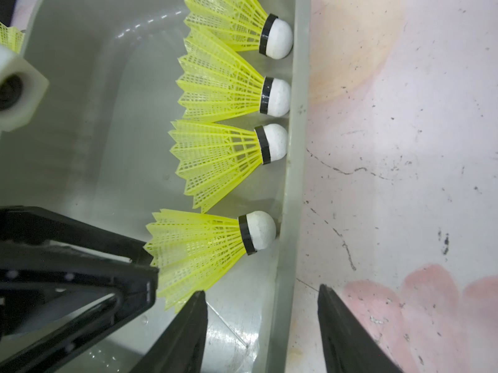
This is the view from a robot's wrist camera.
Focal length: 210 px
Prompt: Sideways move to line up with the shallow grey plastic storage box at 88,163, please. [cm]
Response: left by 18.7 cm

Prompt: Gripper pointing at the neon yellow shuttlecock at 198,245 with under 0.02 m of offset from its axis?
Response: no

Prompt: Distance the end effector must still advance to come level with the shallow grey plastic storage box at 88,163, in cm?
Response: 14.4 cm

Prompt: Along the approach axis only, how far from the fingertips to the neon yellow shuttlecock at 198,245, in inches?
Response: 1.7 in

